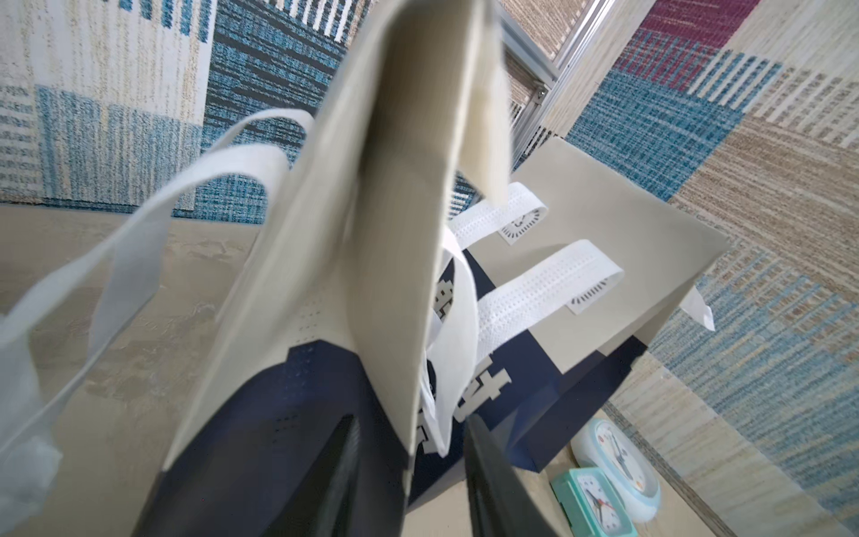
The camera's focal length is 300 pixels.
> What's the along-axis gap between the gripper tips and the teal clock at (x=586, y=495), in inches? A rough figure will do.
5 inches more.
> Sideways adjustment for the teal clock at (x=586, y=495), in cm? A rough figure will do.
That's 18 centimetres right.
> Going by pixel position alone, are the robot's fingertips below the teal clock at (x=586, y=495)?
No.
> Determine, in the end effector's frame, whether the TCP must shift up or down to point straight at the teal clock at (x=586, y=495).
It's down in the gripper's frame.
